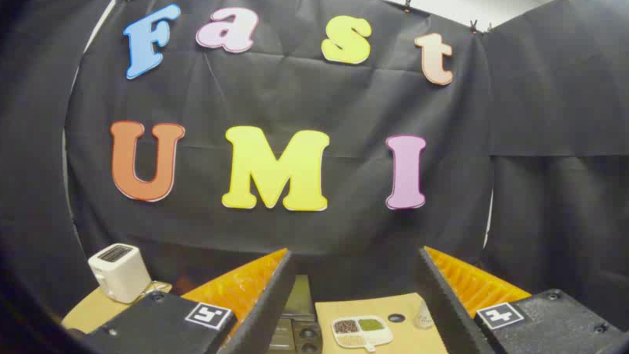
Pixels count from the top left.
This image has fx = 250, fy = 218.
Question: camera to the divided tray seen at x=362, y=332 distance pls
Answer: roughly 21.6 in

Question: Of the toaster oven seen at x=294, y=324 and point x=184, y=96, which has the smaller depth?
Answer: the toaster oven seen at x=294, y=324

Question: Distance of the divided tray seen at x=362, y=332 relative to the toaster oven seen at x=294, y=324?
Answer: roughly 10.8 in

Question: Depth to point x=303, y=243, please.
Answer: roughly 31.9 in

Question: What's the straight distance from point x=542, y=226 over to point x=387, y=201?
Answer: roughly 24.0 in

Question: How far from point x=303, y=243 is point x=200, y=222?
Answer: roughly 14.0 in

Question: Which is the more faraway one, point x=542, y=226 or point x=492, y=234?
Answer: point x=492, y=234

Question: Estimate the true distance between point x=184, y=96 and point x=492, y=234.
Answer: roughly 52.9 in

